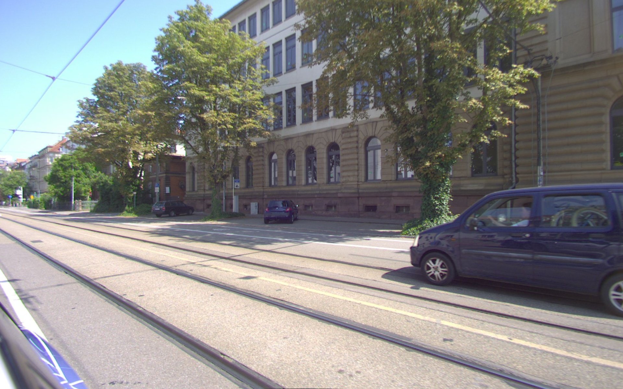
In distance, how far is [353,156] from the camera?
72.5ft

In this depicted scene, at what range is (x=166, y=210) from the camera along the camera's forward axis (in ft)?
96.1

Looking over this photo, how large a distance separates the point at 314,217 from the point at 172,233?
11.0m

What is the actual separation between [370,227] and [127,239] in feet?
33.8

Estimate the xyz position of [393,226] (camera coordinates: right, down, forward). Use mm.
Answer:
(4355, 1596, 16314)

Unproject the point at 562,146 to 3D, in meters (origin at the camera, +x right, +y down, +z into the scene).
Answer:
(11.35, -2.05, 14.39)

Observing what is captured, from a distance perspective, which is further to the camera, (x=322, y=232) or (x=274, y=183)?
(x=274, y=183)

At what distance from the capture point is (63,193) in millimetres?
50599

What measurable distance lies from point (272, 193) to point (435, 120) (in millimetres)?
17621

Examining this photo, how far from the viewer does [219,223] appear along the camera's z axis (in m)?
19.7

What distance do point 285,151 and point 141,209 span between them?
17.4m

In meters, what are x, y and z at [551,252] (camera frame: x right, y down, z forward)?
(3.31, 0.77, 4.37)

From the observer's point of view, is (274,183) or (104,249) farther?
(274,183)

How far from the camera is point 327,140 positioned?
2393 cm

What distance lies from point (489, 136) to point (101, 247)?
13953mm

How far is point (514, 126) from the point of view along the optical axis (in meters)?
15.7

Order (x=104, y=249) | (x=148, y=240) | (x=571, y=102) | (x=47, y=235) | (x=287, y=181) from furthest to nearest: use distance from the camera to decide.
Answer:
(x=287, y=181)
(x=571, y=102)
(x=47, y=235)
(x=148, y=240)
(x=104, y=249)

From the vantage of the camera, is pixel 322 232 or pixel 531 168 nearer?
pixel 322 232

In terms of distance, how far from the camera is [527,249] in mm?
4610

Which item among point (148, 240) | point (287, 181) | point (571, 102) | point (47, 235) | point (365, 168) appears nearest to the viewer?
point (148, 240)

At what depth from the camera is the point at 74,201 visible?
1964 inches

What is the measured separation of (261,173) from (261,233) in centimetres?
1613

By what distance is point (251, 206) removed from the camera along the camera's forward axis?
28.8 m
